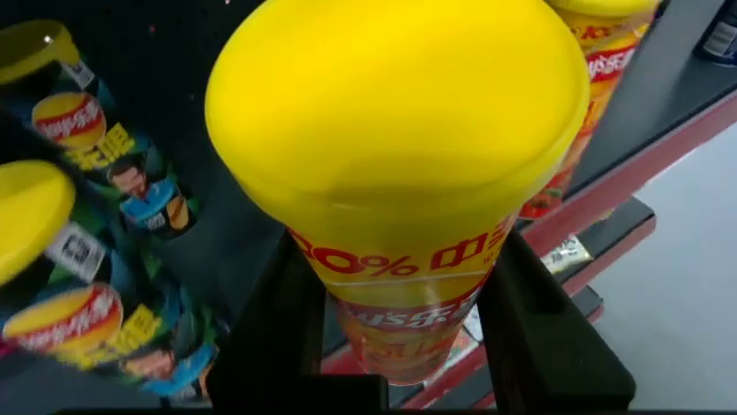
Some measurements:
Pixel [179, 190] has a depth from the camera of 386 millimetres.
Pixel [617, 193] has a depth from the camera of 386 millimetres.
Pixel [31, 183] has a depth from the camera of 161 millimetres.
Pixel [19, 384] has a depth from the camera of 332 millimetres.
